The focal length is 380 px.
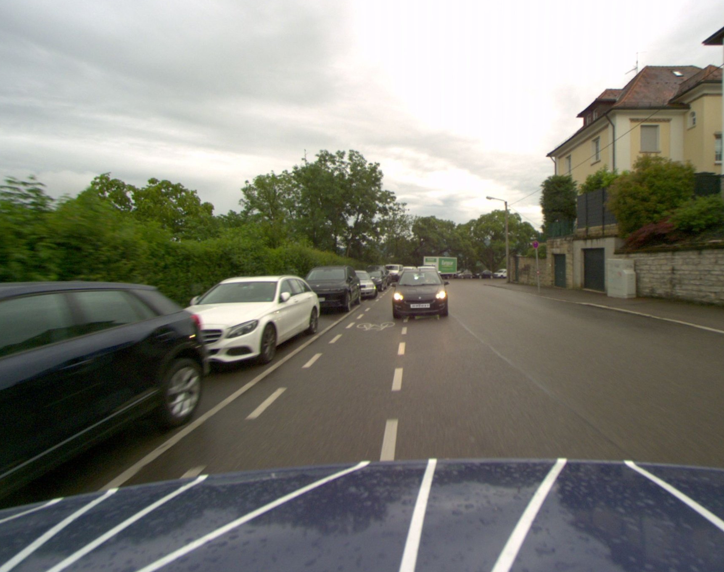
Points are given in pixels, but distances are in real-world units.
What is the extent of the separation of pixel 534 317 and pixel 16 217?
11798 mm

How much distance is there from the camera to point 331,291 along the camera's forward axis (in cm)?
1357

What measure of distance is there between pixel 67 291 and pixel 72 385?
5.83 m

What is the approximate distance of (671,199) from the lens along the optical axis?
12668 millimetres

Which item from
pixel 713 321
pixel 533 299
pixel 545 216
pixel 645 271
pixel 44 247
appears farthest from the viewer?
pixel 545 216

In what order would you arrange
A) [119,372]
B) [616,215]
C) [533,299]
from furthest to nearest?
[533,299] > [616,215] > [119,372]

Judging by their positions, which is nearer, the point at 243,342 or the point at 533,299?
the point at 243,342

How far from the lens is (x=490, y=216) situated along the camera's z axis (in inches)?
2820

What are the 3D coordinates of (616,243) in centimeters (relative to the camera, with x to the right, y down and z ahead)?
(1157, -191, 1539)

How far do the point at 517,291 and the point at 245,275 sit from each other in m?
16.5

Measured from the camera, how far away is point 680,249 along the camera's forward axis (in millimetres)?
11345

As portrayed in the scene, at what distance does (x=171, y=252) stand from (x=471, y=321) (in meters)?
8.27

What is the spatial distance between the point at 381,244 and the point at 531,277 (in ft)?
107

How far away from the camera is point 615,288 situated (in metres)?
14.5

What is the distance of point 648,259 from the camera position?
42.7 feet

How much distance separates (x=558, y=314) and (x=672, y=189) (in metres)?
7.27

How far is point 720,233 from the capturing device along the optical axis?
10.2 metres

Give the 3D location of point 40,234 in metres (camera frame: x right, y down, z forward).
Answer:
(-5.72, -0.98, 8.26)

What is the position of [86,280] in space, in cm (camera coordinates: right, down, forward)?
(-504, -13, 839)

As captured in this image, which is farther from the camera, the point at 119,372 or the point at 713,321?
the point at 713,321

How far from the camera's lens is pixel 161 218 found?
2838 centimetres

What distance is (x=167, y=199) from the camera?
2975 centimetres

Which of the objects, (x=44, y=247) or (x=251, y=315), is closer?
(x=251, y=315)
